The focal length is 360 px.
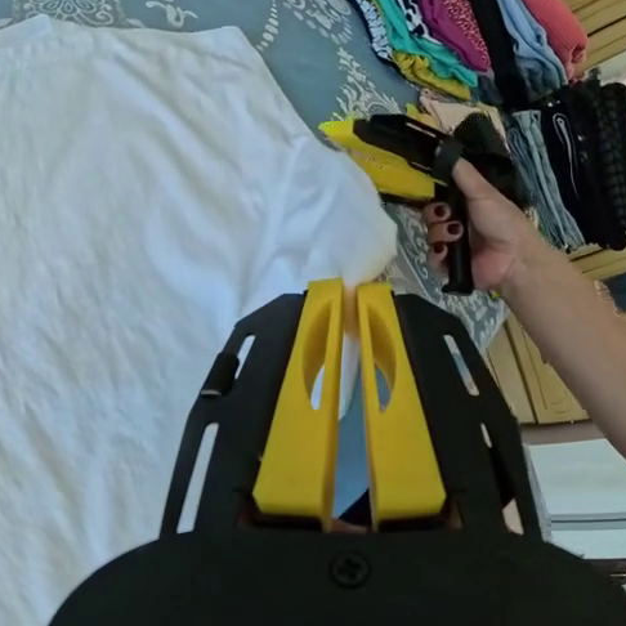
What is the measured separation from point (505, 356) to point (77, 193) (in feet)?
4.98

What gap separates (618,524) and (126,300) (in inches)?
87.36

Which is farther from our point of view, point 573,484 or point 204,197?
point 573,484

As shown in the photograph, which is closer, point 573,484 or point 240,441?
point 240,441

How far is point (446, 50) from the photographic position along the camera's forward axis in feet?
1.63

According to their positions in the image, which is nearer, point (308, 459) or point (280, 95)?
point (308, 459)

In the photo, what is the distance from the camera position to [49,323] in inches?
6.64

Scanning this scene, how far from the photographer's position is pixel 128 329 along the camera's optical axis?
0.637 ft

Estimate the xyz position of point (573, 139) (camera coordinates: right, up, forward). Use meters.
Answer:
(0.594, 0.397, 0.628)

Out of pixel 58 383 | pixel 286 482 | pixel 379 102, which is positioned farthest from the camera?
pixel 379 102

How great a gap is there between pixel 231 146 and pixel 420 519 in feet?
0.93

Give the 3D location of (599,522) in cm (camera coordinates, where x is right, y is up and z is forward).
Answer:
(142.8, -110.9, 128.6)

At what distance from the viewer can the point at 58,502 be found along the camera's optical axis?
0.474 feet

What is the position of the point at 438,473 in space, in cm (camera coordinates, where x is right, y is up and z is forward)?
(2.4, -3.2, 6.5)

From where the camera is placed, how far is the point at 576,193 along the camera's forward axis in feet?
2.19

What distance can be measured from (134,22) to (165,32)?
0.117 feet

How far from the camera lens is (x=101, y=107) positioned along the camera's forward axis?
0.21m

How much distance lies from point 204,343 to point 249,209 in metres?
0.11

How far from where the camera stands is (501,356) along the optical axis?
4.474 ft

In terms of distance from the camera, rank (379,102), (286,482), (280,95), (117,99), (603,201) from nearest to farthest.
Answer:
1. (286,482)
2. (117,99)
3. (280,95)
4. (379,102)
5. (603,201)

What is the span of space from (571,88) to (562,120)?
0.10 metres

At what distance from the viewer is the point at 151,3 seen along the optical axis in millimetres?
259

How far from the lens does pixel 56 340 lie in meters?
0.17
